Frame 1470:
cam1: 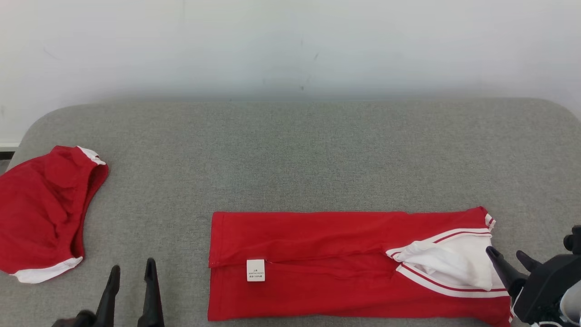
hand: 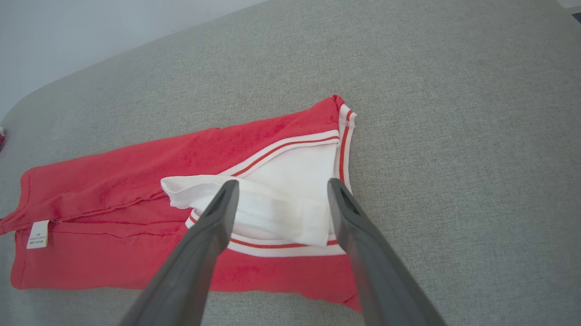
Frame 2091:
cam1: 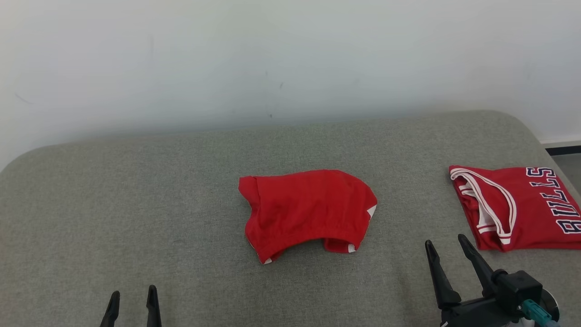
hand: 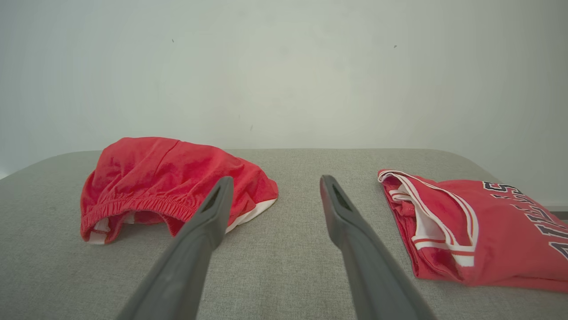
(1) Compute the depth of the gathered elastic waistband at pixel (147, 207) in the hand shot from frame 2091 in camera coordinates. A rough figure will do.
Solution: 218 mm
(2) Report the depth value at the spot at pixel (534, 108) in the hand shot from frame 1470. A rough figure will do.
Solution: 181 mm
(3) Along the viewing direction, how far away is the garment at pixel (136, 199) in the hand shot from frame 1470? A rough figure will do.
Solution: 231 mm
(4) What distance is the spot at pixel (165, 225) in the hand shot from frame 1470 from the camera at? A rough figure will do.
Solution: 217 mm
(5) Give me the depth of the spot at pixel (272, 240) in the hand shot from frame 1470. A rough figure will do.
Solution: 181 mm
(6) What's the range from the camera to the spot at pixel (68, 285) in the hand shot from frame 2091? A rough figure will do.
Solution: 213 mm
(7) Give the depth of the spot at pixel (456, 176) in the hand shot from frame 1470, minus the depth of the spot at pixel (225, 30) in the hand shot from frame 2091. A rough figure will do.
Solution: -365 mm
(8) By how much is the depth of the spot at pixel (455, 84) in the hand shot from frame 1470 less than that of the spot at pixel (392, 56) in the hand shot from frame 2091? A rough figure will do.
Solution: 327 mm
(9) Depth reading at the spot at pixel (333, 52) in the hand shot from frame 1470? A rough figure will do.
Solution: 250 mm
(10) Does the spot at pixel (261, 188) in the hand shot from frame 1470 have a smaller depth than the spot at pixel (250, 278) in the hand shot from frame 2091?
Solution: yes
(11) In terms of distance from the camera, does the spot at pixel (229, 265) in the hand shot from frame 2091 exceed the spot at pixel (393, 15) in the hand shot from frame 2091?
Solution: no
